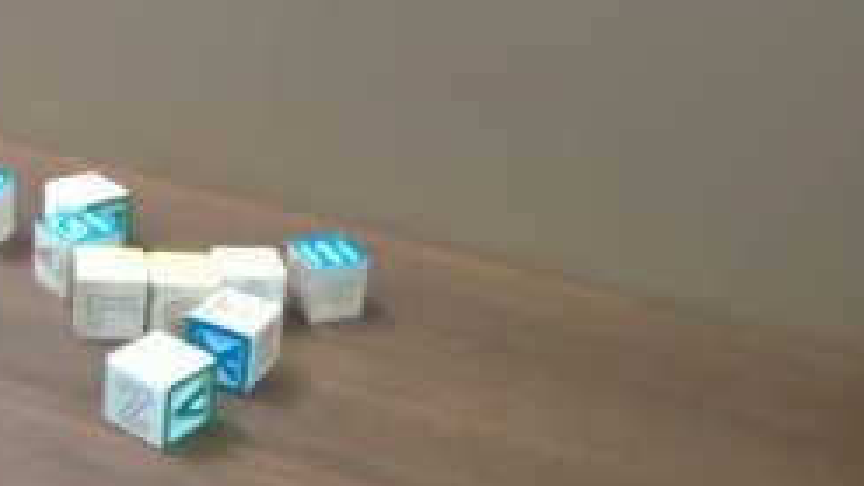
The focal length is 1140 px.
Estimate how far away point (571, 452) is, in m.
0.481
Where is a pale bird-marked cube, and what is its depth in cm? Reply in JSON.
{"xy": [159, 386], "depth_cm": 42.0}
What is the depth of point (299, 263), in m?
0.537
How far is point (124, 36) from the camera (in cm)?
64.4
